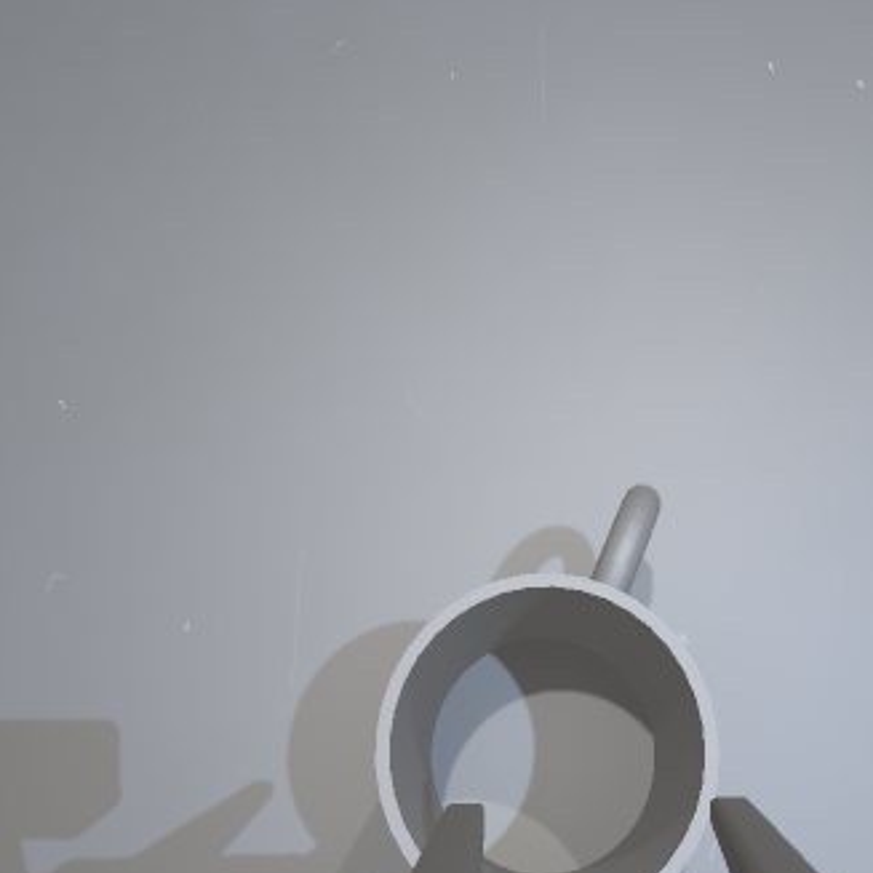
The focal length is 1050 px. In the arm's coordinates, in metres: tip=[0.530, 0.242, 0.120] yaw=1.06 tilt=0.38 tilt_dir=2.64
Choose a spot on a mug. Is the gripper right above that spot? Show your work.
Mug: pixel (556, 740)
Going straight down, the gripper lands at: (564, 790)
Offset right in the image ≈ -0.002 m
Offset up in the image ≈ 0.014 m
Image right, in the arm's axes = (cos(yaw), sin(yaw)) = (cos(1.06), sin(1.06)) = (0.489, 0.872)
Image up, in the arm's axes = (-sin(yaw), cos(yaw)) = (-0.872, 0.489)
Move = offset right × image right + offset up × image up = -0.002 × (0.489, 0.872) + 0.014 × (-0.872, 0.489) = (-0.013, 0.005) m
New position = tip + move = (0.530, 0.242) + (-0.013, 0.005) = (0.517, 0.247) m
Distance to move = √((-0.013)² + 0.005²) = 0.014 m
Lined up (within 0.02 m)? 0.014 < 0.02, so yes
